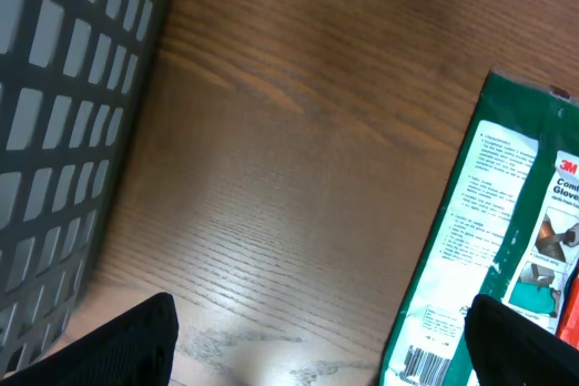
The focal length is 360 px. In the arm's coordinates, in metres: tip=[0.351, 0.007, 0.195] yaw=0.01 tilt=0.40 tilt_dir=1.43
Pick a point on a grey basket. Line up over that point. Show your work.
Grey basket: at (58, 40)
Spot straight below the gripper: (302, 211)
Gap right in the picture ≈ -0.107 m
Gap up in the picture ≈ 0.091 m
Picture right, in the arm's axes = (cos(yaw), sin(yaw)) = (cos(0.01), sin(0.01)) = (1.000, 0.010)
Picture up, in the arm's axes = (-sin(yaw), cos(yaw)) = (-0.010, 1.000)
Move = gap right × picture right + gap up × picture up = -0.107 × (1.000, 0.010) + 0.091 × (-0.010, 1.000) = (-0.108, 0.090) m
New position = tip + move = (0.351, 0.007) + (-0.108, 0.090) = (0.243, 0.097) m
Length of the move = √((-0.108)² + 0.090²) = 0.141 m
Lined up before moving (within 0.02 m)? 0.141 ≥ 0.02, so no
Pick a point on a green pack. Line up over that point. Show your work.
Green pack: at (539, 164)
Spot straight below the gripper: (302, 211)
Gap right in the picture ≈ 0.190 m
Gap up in the picture ≈ 0.040 m
Picture right, in the arm's axes = (cos(yaw), sin(yaw)) = (cos(0.01), sin(0.01)) = (1.000, 0.010)
Picture up, in the arm's axes = (-sin(yaw), cos(yaw)) = (-0.010, 1.000)
Move = gap right × picture right + gap up × picture up = 0.190 × (1.000, 0.010) + 0.040 × (-0.010, 1.000) = (0.190, 0.042) m
New position = tip + move = (0.351, 0.007) + (0.190, 0.042) = (0.541, 0.049) m
Length of the move = √(0.190² + 0.042²) = 0.195 m
Lined up before moving (within 0.02 m)? 0.195 ≥ 0.02, so no
